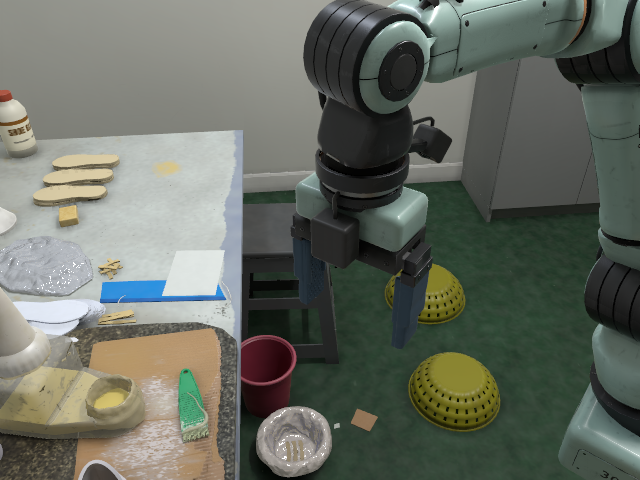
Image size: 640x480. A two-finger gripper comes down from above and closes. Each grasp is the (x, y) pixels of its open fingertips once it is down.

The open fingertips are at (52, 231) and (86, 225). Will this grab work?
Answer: No

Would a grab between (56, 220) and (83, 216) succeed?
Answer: Yes

